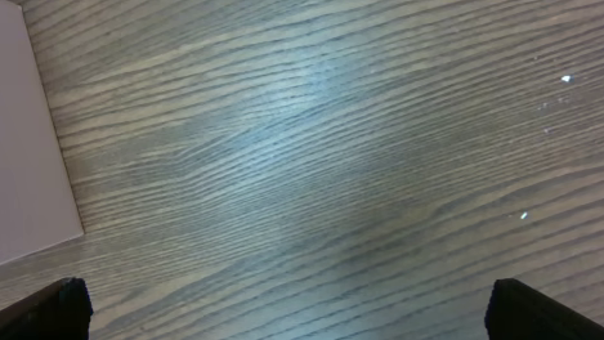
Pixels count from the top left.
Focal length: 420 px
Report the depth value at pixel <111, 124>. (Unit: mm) 308 mm from the camera.
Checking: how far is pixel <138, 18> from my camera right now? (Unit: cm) 30.3 cm from the camera.
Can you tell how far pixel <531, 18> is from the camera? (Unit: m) Estimated at 0.287 m.
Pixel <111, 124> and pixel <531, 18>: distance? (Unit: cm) Around 31.0 cm.
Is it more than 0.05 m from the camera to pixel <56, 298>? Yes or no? yes
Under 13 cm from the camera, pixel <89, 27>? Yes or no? no
